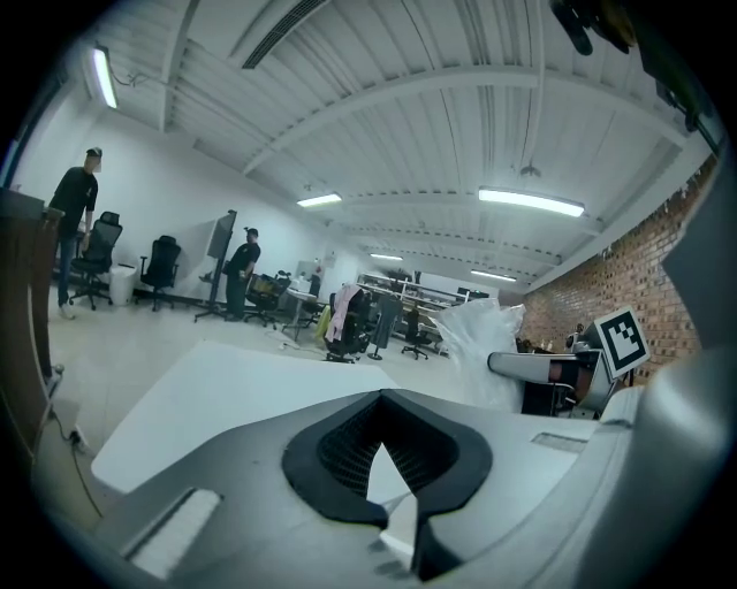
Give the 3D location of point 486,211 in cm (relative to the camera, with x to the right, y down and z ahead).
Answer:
(162.8, -124.7, 207.9)

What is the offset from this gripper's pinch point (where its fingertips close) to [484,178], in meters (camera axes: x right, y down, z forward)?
(1.342, -1.500, 1.539)

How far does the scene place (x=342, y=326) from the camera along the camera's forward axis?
72.74 inches

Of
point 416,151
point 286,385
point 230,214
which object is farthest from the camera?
point 230,214

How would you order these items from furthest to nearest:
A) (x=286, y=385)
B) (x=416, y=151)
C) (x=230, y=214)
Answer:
1. (x=230, y=214)
2. (x=416, y=151)
3. (x=286, y=385)

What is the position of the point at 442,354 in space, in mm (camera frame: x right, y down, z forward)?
(1950, 1595, 4530)

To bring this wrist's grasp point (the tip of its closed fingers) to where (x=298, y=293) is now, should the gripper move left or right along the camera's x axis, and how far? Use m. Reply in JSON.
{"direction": "left", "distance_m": 1.358}

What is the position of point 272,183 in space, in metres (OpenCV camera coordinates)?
(-2.137, -2.445, 3.008)

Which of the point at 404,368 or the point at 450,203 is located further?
the point at 404,368

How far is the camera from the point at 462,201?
84.12 inches

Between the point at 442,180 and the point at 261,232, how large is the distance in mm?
3477

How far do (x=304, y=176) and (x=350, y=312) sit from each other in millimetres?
2682

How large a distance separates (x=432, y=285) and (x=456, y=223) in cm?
228.7

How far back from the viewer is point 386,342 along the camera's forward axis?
3017mm

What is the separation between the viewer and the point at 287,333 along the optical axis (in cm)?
291.7

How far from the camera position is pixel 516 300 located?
13.739 feet

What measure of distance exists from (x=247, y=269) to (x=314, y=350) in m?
1.77

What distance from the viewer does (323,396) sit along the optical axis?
1.639 ft

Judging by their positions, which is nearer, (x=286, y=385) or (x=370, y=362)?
(x=286, y=385)

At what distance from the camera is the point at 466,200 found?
210.4 centimetres

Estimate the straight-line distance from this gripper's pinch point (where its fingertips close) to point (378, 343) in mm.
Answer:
2979

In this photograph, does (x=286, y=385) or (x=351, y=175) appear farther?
(x=351, y=175)

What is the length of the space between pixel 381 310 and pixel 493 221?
7.846 feet

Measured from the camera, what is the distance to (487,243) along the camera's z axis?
3.09 meters

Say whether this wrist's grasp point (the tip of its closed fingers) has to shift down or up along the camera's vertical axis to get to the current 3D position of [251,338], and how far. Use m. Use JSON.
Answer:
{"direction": "down", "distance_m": 0.541}

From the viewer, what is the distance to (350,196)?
3050 mm

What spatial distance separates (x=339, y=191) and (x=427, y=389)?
12.127 feet
